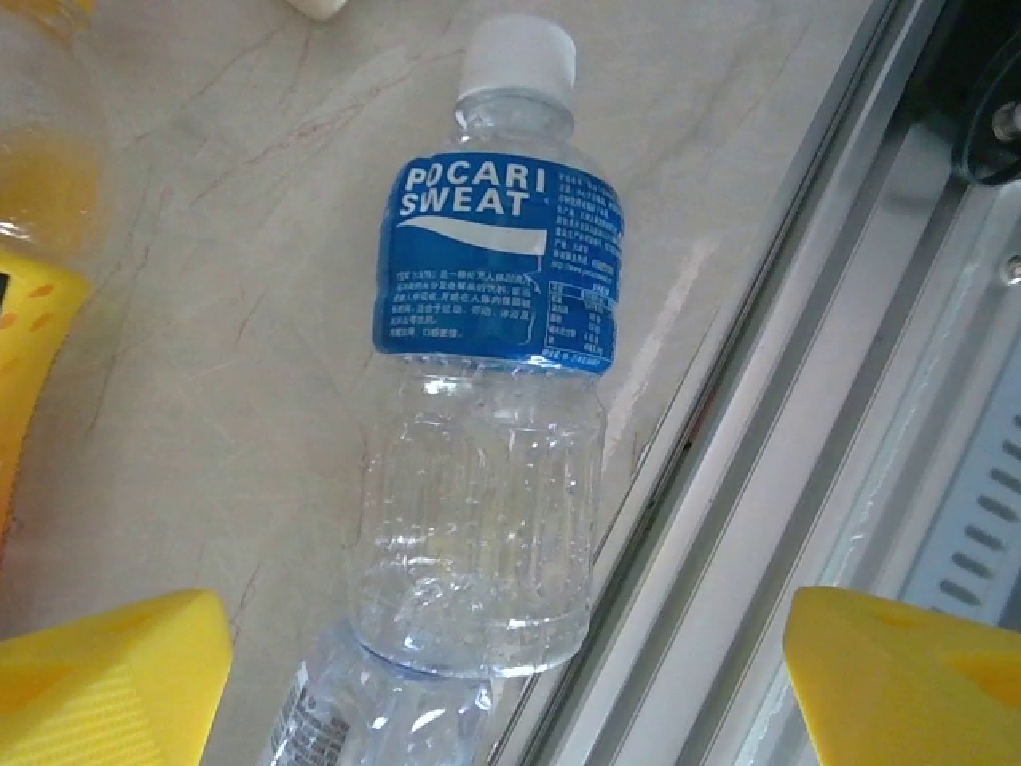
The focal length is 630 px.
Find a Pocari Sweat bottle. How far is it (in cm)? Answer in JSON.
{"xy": [496, 353], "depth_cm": 13.8}
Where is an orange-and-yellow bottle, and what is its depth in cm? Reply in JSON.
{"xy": [32, 319], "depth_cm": 14.4}
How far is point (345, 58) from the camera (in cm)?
19.3
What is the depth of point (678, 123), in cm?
20.8
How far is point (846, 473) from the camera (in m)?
0.218
